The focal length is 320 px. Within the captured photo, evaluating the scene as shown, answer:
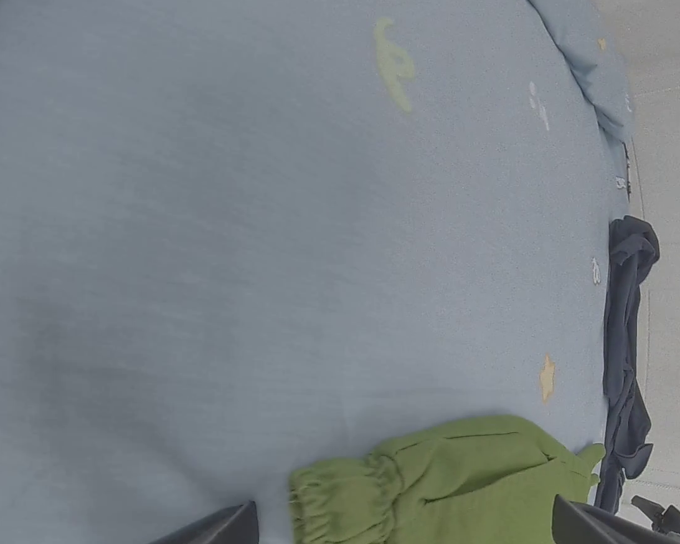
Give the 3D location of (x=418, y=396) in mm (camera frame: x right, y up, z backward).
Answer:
(30, -48, -115)

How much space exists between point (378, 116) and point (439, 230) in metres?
0.053

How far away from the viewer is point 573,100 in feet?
1.227

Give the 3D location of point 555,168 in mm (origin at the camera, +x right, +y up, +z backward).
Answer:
(193, 107, -259)

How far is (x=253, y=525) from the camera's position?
0.070 metres

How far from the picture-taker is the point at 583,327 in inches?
11.00

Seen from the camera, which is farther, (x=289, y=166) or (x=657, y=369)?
(x=657, y=369)

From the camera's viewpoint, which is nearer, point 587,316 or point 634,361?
point 587,316

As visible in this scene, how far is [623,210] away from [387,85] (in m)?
0.750

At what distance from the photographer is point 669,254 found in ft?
1.985

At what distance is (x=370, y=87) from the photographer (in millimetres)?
122

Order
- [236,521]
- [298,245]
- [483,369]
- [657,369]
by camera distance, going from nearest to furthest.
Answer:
[236,521], [298,245], [483,369], [657,369]

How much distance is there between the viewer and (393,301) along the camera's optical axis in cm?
11.4

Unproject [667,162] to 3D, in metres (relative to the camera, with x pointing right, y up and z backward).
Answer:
(0.928, 0.395, -0.653)

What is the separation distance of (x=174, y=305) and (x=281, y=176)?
0.046m

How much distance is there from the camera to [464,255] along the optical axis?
0.476 ft

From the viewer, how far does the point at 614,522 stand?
0.146 ft

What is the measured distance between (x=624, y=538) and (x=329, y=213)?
0.396 ft

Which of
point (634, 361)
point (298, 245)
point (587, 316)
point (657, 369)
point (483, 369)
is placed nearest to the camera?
point (298, 245)

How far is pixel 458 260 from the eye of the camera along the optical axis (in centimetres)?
14.2

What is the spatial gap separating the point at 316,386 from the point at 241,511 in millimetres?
40

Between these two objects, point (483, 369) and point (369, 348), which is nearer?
point (369, 348)

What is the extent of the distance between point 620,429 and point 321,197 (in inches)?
24.14
